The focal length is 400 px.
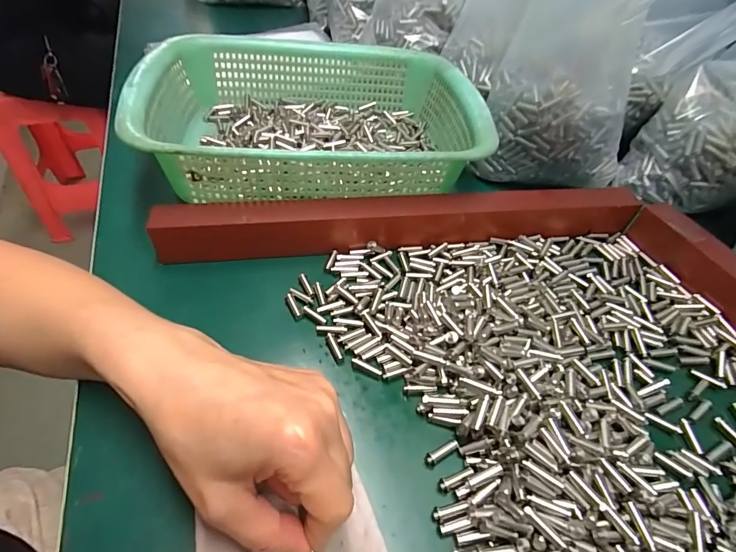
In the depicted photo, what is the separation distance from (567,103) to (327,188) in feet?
0.720

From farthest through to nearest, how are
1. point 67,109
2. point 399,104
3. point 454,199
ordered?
point 67,109
point 399,104
point 454,199

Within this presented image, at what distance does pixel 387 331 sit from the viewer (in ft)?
0.886

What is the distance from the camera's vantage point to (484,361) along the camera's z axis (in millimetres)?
246

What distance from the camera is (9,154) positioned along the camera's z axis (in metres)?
1.187

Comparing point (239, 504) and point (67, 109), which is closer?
point (239, 504)

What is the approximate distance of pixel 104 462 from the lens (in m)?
0.212

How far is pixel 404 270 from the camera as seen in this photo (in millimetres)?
317

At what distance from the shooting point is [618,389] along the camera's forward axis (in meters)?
0.259

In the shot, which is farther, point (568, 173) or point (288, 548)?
point (568, 173)

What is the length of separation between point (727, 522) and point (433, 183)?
0.277 m

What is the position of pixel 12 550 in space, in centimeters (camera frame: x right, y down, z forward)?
(-25.6, 19.8, 28.8)

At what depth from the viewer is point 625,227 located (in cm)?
36.3

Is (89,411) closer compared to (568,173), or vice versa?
(89,411)

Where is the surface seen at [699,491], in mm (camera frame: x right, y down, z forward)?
(182, 119, 219)

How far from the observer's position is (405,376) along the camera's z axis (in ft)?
0.840

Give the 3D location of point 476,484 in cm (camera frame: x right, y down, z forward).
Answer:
(5.7, 10.9, 20.9)

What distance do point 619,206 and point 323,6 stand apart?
572 millimetres

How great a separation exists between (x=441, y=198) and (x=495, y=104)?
119mm

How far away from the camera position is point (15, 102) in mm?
1082

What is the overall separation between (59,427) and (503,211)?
2.009 feet

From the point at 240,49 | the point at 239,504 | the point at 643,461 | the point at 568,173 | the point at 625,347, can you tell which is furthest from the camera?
the point at 240,49
